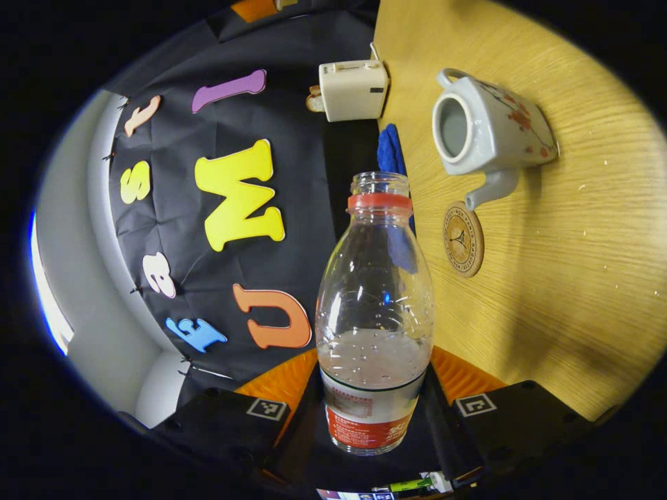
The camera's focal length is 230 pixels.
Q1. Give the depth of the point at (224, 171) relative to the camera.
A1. Seen from the camera, the point at (224, 171) lies at a depth of 0.597 m.

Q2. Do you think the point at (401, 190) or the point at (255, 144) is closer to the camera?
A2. Looking at the point at (401, 190) and the point at (255, 144), the camera sits closer to the point at (401, 190).

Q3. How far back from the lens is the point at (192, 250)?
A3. The distance from the camera to the point at (192, 250) is 0.694 m.

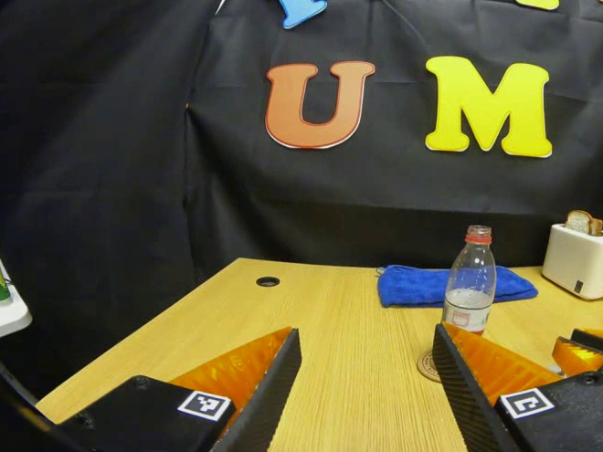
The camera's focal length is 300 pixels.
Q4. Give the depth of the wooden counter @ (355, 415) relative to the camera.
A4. Seen from the camera, the wooden counter @ (355, 415) lies at a depth of 0.239 m.

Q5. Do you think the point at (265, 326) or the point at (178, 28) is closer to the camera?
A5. Looking at the point at (265, 326) and the point at (178, 28), the camera sits closer to the point at (265, 326).

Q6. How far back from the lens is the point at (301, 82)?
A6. The distance from the camera to the point at (301, 82) is 0.682 m.

